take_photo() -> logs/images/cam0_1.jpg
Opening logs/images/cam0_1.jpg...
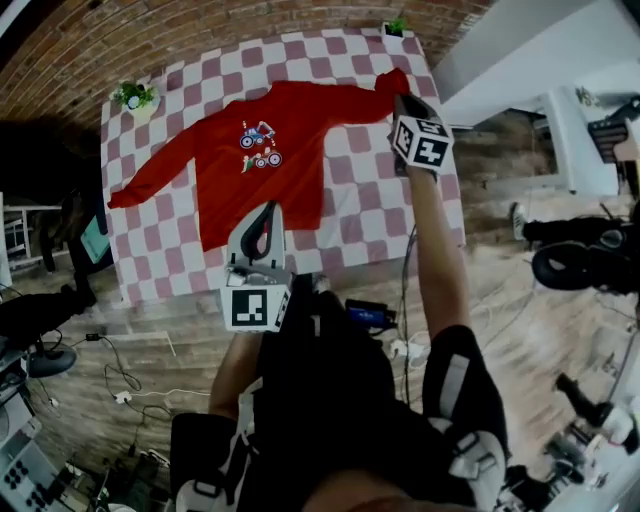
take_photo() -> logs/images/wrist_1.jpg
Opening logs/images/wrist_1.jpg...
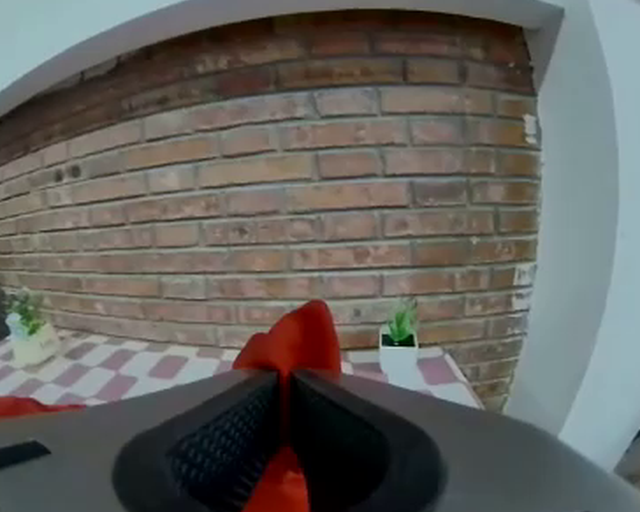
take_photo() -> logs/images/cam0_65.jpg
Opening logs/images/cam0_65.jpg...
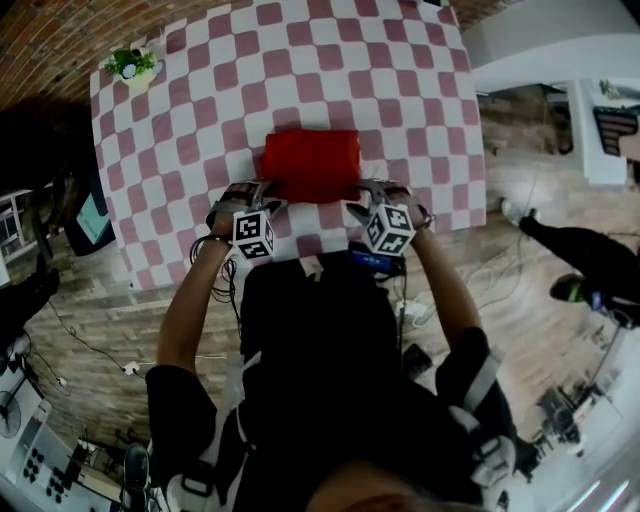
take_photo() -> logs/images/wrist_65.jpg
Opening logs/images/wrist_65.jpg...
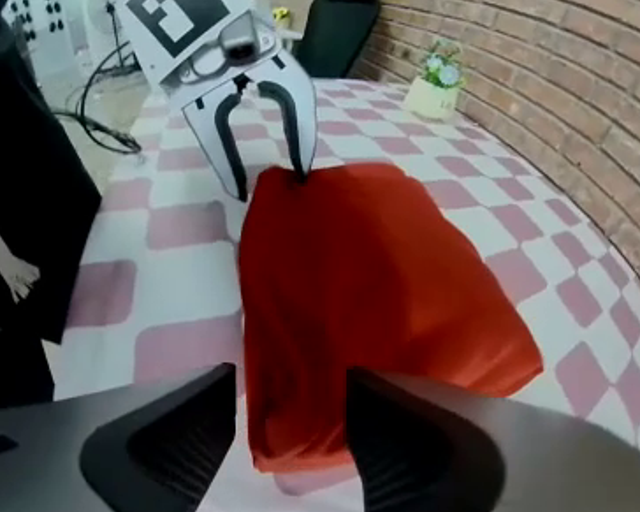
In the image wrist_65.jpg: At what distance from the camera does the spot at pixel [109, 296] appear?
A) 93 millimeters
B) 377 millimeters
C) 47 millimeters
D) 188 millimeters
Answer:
D
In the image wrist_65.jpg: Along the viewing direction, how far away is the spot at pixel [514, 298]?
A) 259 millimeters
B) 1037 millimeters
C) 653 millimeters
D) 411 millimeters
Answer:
A
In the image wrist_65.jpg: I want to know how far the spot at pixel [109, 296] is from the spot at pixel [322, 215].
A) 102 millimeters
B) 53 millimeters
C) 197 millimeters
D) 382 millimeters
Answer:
C
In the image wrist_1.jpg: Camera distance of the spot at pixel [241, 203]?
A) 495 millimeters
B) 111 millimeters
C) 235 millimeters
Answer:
A
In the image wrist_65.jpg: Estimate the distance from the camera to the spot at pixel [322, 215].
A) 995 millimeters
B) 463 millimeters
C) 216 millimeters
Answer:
C
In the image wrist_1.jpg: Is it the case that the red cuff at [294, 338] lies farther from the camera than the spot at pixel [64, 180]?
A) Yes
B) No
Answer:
B
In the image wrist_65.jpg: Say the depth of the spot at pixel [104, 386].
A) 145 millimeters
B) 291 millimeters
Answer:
A
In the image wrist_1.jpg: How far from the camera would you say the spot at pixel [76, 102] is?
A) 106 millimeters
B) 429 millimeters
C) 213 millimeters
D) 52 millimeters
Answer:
B
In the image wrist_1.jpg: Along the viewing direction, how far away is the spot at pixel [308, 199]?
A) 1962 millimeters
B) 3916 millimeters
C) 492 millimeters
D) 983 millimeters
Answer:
C
